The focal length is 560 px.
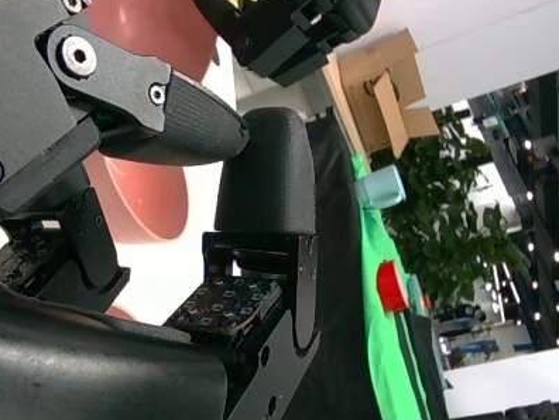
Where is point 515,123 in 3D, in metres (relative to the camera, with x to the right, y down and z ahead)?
(1.815, -0.660, 4.448)

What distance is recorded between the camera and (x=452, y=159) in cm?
366.2

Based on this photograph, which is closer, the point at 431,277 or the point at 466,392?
the point at 466,392

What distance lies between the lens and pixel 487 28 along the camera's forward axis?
222.0 cm

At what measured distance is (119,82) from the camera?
0.304ft

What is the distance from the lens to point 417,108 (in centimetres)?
240.6

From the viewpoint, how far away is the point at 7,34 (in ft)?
0.254

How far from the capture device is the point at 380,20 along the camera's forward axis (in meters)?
2.175

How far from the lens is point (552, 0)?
2.148 m

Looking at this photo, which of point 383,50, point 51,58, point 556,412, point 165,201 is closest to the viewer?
point 51,58

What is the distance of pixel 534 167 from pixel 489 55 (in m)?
2.451

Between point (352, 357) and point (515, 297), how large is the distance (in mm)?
3800

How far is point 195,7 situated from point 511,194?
14.961 ft

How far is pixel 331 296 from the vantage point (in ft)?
3.555

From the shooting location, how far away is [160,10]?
35.1 centimetres

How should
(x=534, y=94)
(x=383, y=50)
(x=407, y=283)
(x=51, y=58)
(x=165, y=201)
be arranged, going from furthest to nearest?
(x=534, y=94), (x=383, y=50), (x=407, y=283), (x=165, y=201), (x=51, y=58)

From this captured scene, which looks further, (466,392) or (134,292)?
(466,392)

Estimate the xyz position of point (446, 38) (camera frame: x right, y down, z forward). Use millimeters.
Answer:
(647, -664, 2241)

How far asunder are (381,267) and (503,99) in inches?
143.31

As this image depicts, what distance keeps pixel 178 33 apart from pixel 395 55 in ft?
6.418

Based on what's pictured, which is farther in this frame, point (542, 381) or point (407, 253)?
point (407, 253)

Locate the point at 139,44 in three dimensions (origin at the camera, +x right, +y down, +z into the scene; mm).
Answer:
(-90, -105, 354)

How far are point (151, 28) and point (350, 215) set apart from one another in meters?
0.840
